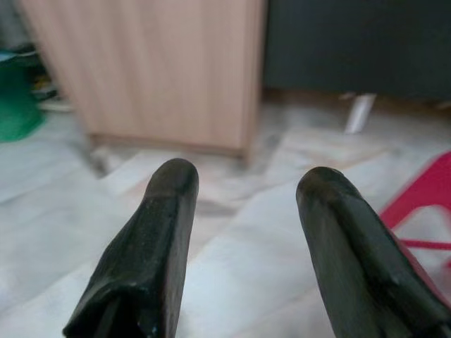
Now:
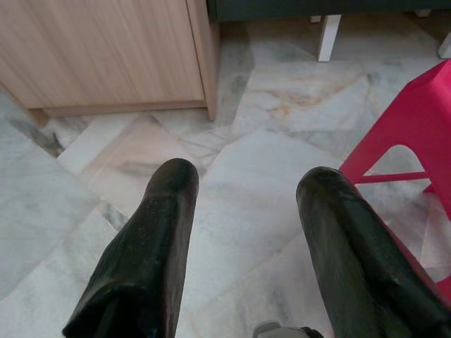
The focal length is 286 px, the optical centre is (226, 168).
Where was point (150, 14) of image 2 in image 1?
[215, 72]
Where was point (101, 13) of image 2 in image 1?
[175, 66]
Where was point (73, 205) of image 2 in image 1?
[108, 224]
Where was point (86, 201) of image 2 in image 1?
[120, 222]
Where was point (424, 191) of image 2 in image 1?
[446, 266]
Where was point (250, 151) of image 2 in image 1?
[278, 201]
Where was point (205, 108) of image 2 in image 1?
[240, 157]
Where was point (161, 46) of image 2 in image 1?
[217, 99]
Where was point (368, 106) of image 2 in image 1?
[391, 178]
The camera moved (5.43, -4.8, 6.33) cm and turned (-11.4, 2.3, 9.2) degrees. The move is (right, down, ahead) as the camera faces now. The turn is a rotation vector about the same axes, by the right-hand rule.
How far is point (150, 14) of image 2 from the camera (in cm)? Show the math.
Same point in image 1: (215, 72)
Lens distortion: small
With the camera's turn undone = (215, 72) rotated by (11.4, -2.3, -9.2) degrees = (180, 7)
Disparity in x = 180 − 150 = 30 px
Pixels from centre = 180 − 226 = -46 px
Depth = (focal length × move right − pixels from centre × move ahead) / disparity = (286 × 5.43 − (-46) × 6.33) / 30 = (1552.98 − (-291.18)) / 30 = 1844.16 / 30 = 61.5 cm
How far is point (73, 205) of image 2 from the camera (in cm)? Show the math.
Same point in image 1: (108, 224)
Lens distortion: small
With the camera's turn undone = (108, 224) rotated by (11.4, -2.3, -9.2) degrees = (103, 186)
Disparity in x = 103 − 73 = 30 px
Pixels from centre = 103 − 226 = -123 px
Depth = (focal length × move right − pixels from centre × move ahead) / disparity = (286 × 5.43 − (-123) × 6.33) / 30 = (1552.98 − (-778.59)) / 30 = 2331.57 / 30 = 77.7 cm
